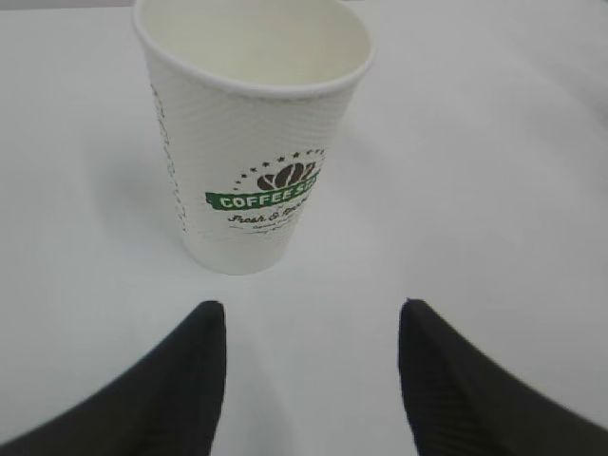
Tell me the distance from the viewpoint to the ruler at 311,116. I need it in centimeters. If something is missing from the image, reply "can't see it".
can't see it
Are the camera and the paper cup at 252,133 separated by more than 7 centimetres? (yes/no)
If something is missing from the image, reply "can't see it".
yes
Find out if the white table at 494,190 is farther than 49 centimetres from the camera
(yes/no)
If something is missing from the image, reply "can't see it".
no
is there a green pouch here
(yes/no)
no
Compared with point 565,385, is point 11,135 closer to the camera? (yes/no)
no
In this picture, how far from the camera is point 518,233? I need it in centimeters.
29.7 centimetres
